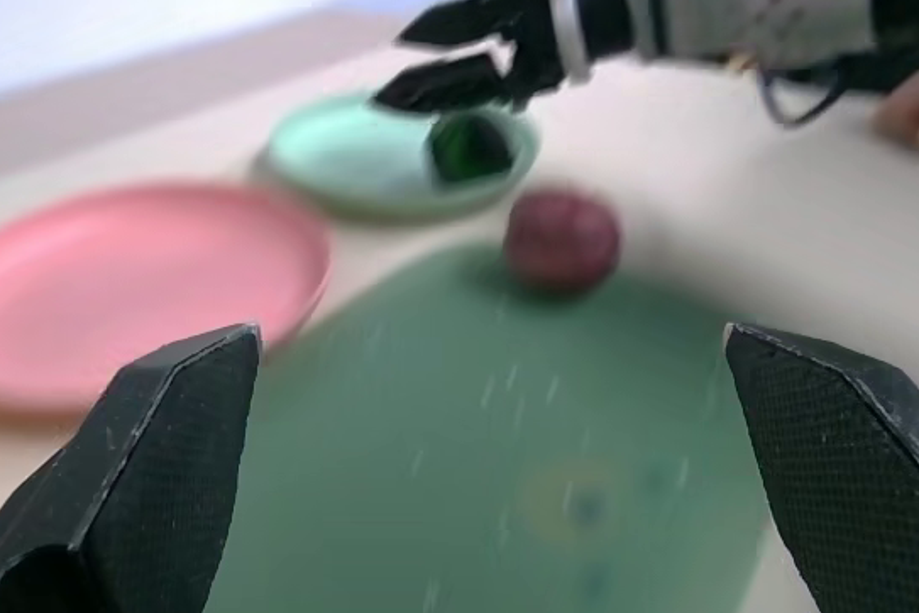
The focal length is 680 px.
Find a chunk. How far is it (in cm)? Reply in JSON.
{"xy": [466, 149], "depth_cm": 42.7}
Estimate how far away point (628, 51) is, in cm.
35.5
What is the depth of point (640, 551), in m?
0.226
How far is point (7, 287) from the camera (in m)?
0.344
